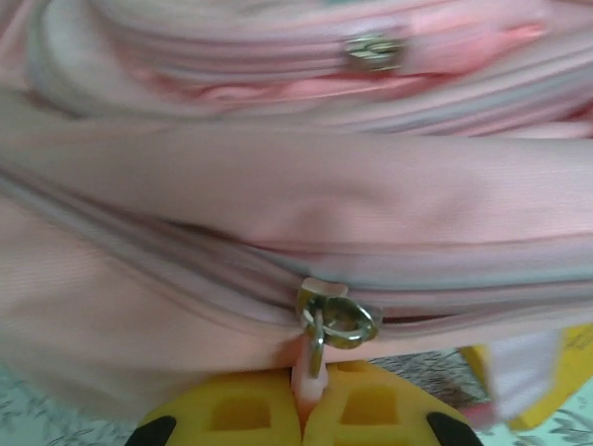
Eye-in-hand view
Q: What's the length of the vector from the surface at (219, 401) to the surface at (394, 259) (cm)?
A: 4.2
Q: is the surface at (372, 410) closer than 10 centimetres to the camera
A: Yep.
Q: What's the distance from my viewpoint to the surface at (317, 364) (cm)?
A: 7.2
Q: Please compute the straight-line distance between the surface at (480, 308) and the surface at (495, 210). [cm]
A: 2.1
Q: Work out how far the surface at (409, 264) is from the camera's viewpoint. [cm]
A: 7.9
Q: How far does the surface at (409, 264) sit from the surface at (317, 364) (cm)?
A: 2.7
